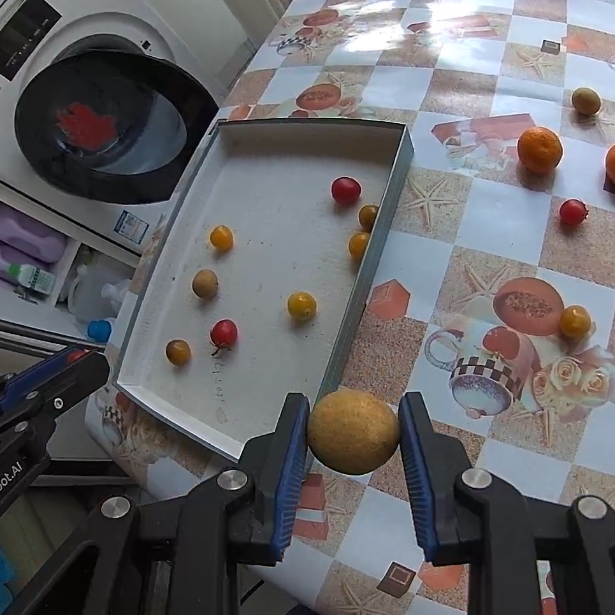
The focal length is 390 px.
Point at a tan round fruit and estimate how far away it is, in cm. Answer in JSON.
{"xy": [354, 431], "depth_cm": 10.6}
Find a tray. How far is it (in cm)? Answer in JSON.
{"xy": [260, 280], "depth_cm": 33.7}
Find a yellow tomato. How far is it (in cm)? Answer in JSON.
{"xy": [575, 322], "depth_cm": 23.2}
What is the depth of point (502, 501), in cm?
6.6
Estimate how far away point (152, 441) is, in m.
0.331
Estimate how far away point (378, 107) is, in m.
0.355
